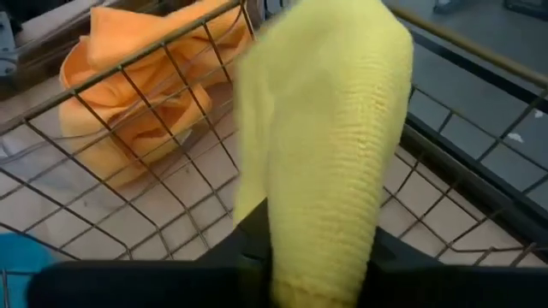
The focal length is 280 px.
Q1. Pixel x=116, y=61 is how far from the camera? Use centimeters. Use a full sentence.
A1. The distance between the lens and pixel x=116, y=61 is 23.4 centimeters.

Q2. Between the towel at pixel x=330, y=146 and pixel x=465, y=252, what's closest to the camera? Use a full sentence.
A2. Of the towel at pixel x=330, y=146 and pixel x=465, y=252, the camera is closer to the towel at pixel x=330, y=146.

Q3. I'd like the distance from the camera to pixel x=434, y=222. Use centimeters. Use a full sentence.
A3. The distance between the lens and pixel x=434, y=222 is 20.4 centimeters.

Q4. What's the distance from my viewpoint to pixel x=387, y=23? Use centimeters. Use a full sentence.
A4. Seen from the camera, pixel x=387, y=23 lies at a depth of 8.1 centimeters.

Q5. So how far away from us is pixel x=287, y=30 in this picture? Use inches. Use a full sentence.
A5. Pixel x=287, y=30 sits 4.3 inches from the camera.

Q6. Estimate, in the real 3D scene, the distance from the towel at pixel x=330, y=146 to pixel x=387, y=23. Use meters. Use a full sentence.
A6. Measured in 3D, the distance from the towel at pixel x=330, y=146 to pixel x=387, y=23 is 0.043 meters.

